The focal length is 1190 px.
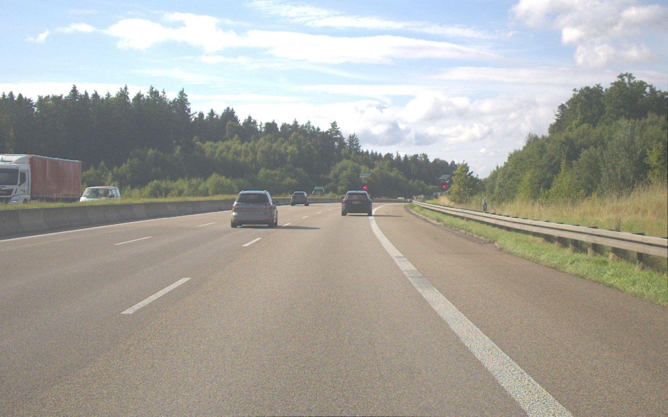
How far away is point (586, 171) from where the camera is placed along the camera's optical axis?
216ft

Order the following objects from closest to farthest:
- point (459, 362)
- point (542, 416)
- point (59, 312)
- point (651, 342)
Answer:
point (542, 416)
point (459, 362)
point (651, 342)
point (59, 312)

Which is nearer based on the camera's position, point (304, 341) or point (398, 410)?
point (398, 410)

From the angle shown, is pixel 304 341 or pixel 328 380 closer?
pixel 328 380

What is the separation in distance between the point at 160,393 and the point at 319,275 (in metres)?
12.0

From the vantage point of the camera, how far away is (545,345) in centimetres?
1166

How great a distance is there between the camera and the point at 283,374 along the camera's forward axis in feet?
32.0

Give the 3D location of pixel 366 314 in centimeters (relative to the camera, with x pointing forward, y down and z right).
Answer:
(1451, 133, 42)

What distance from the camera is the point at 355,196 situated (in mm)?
74780

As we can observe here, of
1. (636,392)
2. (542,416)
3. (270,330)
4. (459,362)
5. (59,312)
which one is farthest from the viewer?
(59,312)

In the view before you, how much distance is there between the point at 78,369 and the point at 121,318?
13.2 ft

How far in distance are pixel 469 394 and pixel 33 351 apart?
4384 mm

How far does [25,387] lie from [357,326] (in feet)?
16.4

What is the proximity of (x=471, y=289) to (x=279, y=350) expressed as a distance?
7333mm

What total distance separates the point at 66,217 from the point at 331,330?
3468 centimetres

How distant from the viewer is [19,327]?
509 inches

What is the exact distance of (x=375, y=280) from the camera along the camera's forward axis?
19900mm

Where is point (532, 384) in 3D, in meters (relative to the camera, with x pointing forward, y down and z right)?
(9.27, 1.40, 1.56)

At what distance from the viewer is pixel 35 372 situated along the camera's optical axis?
9.74 m

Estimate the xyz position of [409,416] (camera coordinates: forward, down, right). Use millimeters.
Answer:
(7938, 1405, 519)

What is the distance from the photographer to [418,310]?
1509 cm

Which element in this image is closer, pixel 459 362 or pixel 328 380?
pixel 328 380

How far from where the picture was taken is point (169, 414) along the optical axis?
8042 millimetres
